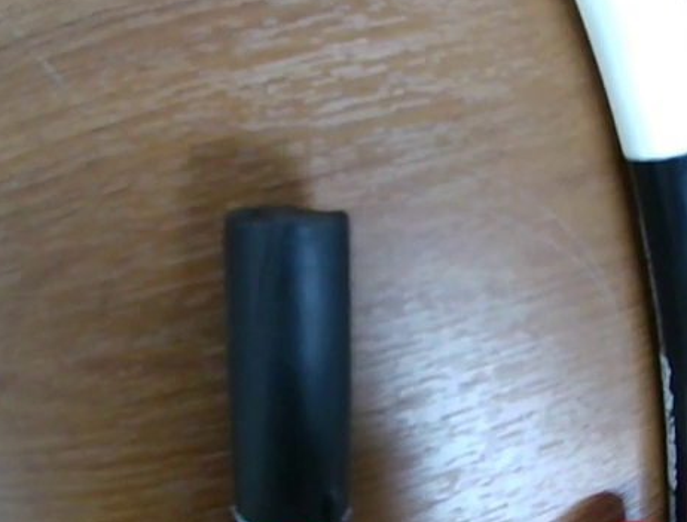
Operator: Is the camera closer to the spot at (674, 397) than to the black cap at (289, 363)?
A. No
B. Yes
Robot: A.
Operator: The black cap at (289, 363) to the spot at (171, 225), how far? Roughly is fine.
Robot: 1 inch
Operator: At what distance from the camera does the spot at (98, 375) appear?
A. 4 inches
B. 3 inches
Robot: B.
